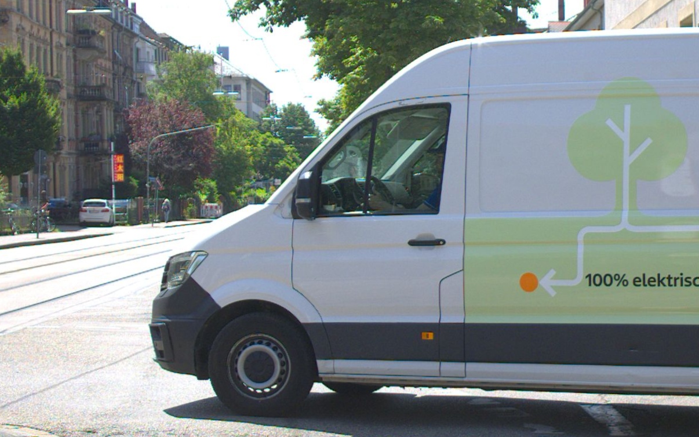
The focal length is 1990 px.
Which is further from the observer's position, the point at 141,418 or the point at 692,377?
the point at 141,418

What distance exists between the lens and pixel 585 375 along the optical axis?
1239 cm

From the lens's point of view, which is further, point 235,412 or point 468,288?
point 235,412

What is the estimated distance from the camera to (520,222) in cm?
1253

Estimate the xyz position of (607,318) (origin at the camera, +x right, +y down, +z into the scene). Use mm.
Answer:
(1607, 621, 12351)

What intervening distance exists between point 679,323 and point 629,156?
1075 millimetres

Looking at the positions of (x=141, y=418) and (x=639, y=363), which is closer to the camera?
(x=639, y=363)

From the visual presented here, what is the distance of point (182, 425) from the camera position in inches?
507

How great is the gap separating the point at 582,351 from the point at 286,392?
202 centimetres

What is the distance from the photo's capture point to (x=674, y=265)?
1215cm

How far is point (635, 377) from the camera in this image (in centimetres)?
1224

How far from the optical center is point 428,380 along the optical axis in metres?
12.9

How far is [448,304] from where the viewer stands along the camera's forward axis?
41.7 ft

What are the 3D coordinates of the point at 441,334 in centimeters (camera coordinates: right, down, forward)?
(59, 74, 1271)

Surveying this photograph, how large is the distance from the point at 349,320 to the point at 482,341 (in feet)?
3.02

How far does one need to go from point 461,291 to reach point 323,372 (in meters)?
1.11

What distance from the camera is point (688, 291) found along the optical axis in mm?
12086

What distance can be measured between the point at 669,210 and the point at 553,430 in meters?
1.68

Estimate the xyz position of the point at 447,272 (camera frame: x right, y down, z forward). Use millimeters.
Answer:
(628, 344, 12718)

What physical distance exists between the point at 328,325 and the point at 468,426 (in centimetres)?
114

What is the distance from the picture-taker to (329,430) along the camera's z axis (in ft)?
41.7
